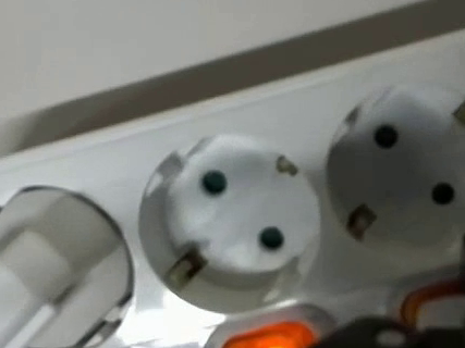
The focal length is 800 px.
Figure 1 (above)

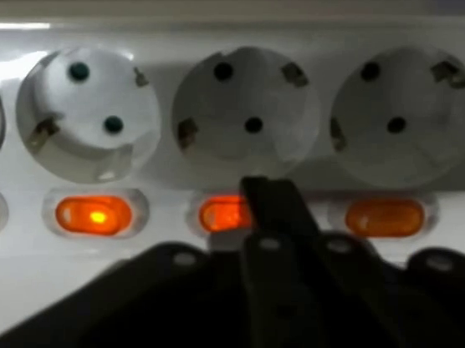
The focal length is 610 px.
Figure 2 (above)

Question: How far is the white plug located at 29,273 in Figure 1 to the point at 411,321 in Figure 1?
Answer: 0.080 m

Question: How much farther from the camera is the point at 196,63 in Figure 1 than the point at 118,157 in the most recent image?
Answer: 0.033 m

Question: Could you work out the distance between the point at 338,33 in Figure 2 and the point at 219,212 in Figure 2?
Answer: 0.059 m

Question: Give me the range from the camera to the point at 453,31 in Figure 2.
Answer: 0.159 m

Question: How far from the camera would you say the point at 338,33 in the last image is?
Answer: 0.157 m

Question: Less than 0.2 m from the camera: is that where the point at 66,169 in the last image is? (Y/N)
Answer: Y

